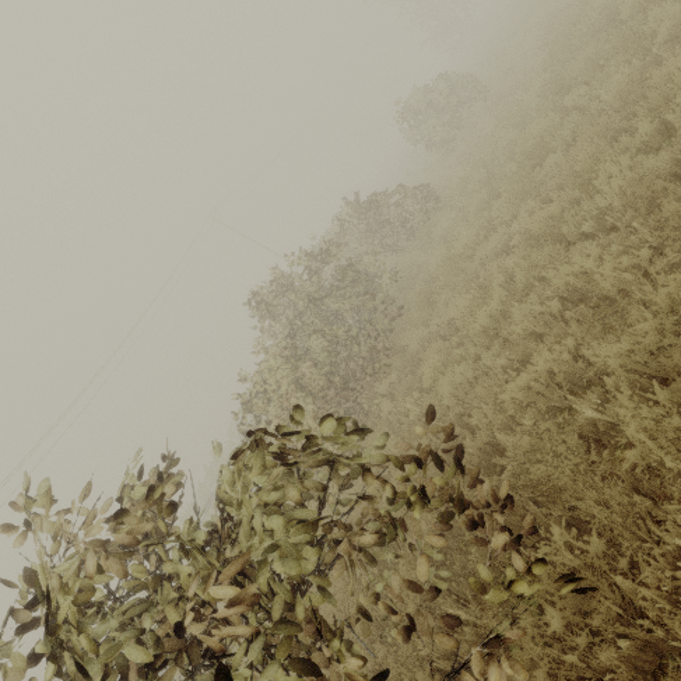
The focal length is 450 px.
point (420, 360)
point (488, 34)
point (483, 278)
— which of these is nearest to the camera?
point (483, 278)

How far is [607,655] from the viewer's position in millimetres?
2860

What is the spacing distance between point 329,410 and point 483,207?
5299mm

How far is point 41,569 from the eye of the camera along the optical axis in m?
2.43

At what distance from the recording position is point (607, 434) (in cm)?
395

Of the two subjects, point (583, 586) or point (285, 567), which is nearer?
point (285, 567)

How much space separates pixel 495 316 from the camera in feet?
20.7

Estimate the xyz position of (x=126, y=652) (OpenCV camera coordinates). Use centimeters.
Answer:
(-109, 157, 235)

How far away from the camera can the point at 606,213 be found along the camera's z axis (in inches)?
219

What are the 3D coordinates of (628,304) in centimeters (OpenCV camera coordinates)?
(262, -35, 420)

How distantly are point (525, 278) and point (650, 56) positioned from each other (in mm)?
3896

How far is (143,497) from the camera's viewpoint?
12.6ft

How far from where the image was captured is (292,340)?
9980 millimetres

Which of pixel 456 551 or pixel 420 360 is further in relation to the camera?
pixel 420 360

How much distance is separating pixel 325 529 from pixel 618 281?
3481 millimetres

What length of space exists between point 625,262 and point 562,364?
110 cm

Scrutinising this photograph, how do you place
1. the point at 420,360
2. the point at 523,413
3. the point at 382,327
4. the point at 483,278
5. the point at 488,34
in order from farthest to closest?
the point at 488,34
the point at 382,327
the point at 420,360
the point at 483,278
the point at 523,413

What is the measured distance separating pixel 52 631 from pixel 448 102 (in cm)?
1728

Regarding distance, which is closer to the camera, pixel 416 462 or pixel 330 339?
pixel 416 462

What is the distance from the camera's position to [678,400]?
3.28 metres

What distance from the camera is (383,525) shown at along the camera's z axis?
3337 mm

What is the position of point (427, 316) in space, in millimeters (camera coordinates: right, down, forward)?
(1697, -506, 8904)

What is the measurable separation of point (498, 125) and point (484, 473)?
35.7 feet
